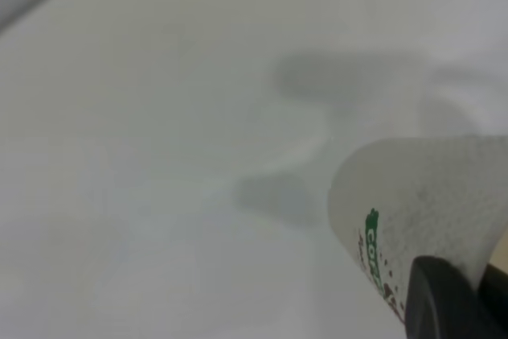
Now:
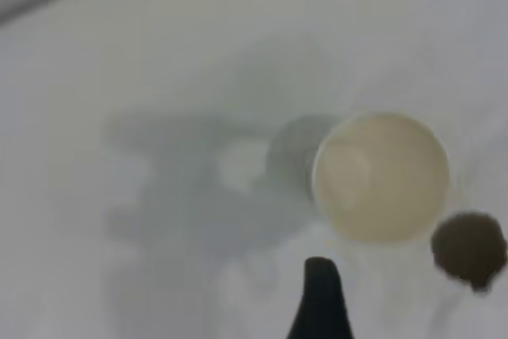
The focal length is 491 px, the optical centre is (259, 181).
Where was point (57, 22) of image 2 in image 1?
[38, 27]
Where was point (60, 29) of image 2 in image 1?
[42, 34]
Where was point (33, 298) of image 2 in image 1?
[48, 311]
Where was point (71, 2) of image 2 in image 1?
[49, 2]
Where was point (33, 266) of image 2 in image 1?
[45, 281]
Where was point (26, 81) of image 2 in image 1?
[17, 93]
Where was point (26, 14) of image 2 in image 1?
[8, 22]
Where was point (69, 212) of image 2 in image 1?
[71, 226]
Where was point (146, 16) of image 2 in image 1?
[126, 7]
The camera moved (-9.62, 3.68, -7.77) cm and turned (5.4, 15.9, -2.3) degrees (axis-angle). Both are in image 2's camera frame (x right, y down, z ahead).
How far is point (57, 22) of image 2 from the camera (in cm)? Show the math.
Same point in image 1: (38, 27)
Lens distortion: small
Without the rotation = (38, 27) rotated by (-5.4, -15.9, 2.3) degrees = (-138, 40)
Parallax in x = -138 - 57 = -195 px
Pixels from centre = -138 - 259 = -397 px
Depth = (focal length * move right - pixels from centre * move ahead) / parallax = (491 * (-9.62) - (-397) * (-7.77)) / (-195) = (-4723.42 - 3084.69) / (-195) = -7808.11 / (-195) = 40.0 cm
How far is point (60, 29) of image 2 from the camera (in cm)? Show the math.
Same point in image 1: (42, 34)
Lens distortion: small
Without the rotation = (42, 34) rotated by (-5.4, -15.9, 2.3) degrees = (-133, 49)
Parallax in x = -133 - 60 = -193 px
Pixels from centre = -133 - 259 = -392 px
Depth = (focal length * move right - pixels from centre * move ahead) / parallax = (491 * (-9.62) - (-392) * (-7.77)) / (-193) = (-4723.42 - 3045.84) / (-193) = -7769.26 / (-193) = 40.3 cm
